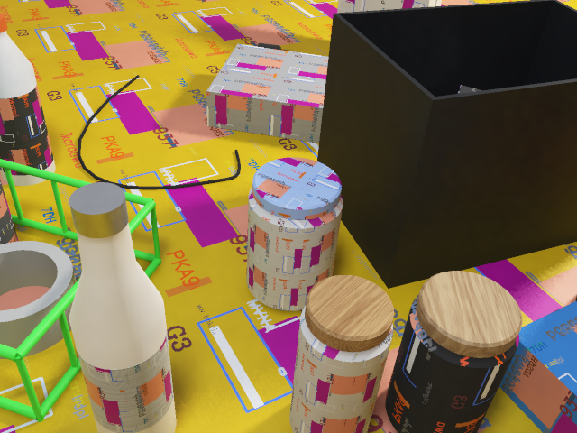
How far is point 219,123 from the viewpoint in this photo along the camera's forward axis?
84.1 cm

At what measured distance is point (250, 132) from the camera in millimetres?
840

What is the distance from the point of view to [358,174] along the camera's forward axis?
0.631m

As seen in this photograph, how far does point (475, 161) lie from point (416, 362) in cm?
21.2

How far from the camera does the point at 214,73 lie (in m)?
0.984

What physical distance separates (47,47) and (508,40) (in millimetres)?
757

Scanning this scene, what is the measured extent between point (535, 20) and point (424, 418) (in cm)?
52.2

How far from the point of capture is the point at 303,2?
1291 mm

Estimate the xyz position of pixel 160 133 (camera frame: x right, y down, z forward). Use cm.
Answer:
(-17.9, -11.7, 82.6)

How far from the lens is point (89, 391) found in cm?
41.0

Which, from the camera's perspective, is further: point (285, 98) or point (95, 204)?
point (285, 98)

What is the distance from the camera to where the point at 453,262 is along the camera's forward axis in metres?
0.627

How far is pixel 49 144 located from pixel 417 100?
0.456 metres

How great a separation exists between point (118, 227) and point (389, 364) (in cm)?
30.7

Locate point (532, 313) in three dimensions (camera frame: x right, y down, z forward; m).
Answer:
(0.252, 0.100, 0.597)

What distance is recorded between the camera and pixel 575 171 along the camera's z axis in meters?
0.607

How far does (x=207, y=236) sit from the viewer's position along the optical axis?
2.166 feet

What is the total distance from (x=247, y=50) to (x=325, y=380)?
0.651 metres

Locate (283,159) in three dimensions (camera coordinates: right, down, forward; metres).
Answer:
(-0.005, -0.054, 0.555)
